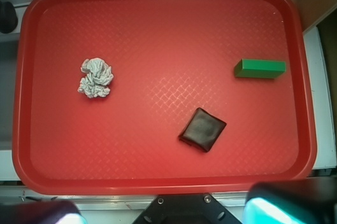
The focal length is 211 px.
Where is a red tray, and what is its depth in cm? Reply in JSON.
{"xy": [166, 180], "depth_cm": 28.1}
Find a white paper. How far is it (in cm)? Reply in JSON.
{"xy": [96, 78], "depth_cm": 27.0}
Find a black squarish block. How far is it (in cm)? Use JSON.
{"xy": [202, 129], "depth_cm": 27.4}
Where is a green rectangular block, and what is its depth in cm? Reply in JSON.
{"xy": [260, 69], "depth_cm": 28.5}
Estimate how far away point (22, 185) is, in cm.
28.1
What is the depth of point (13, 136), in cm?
26.9
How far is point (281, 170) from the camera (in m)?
0.29
